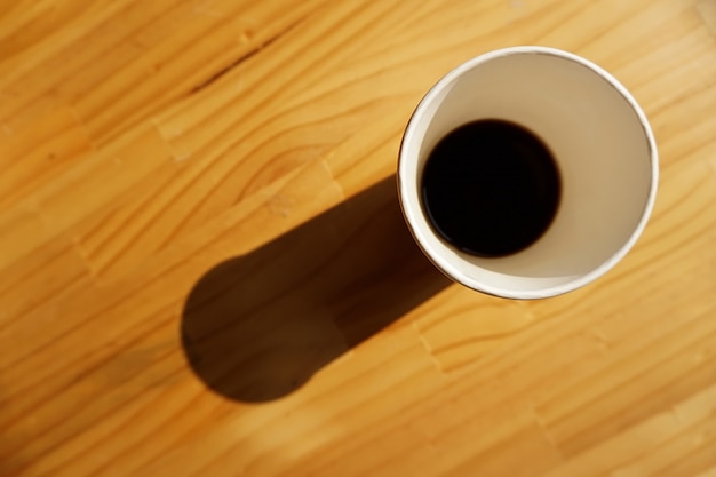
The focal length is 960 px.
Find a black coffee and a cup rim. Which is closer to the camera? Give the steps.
Black coffee: pixel (491, 188), depth ≈ 37.8 cm
Cup rim: pixel (455, 270), depth ≈ 30.6 cm
Compare the depths: 30.6 < 37.8
Closer to the camera: cup rim
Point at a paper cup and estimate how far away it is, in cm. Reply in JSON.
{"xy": [578, 149], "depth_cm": 34.7}
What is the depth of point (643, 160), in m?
0.308
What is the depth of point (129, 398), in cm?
39.4
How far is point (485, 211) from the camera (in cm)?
37.6
